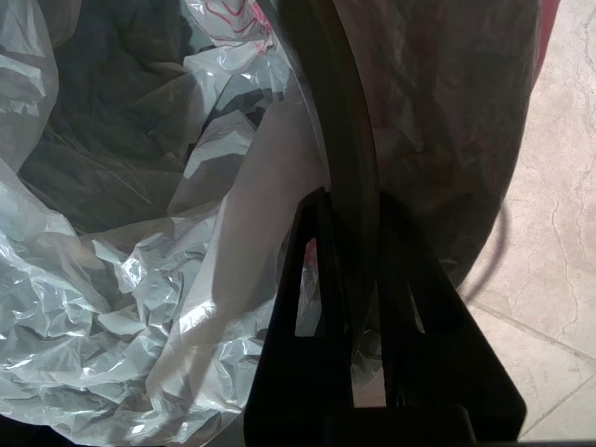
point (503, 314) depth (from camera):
44 centimeters
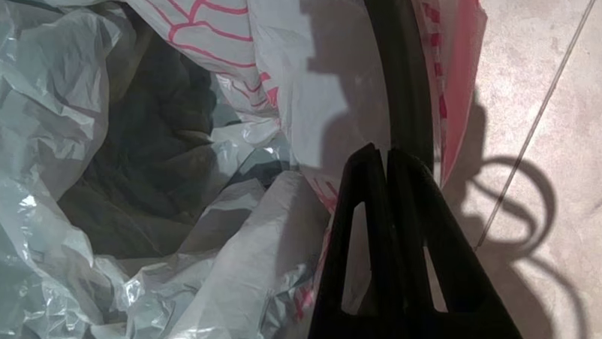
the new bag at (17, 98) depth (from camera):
20 centimeters
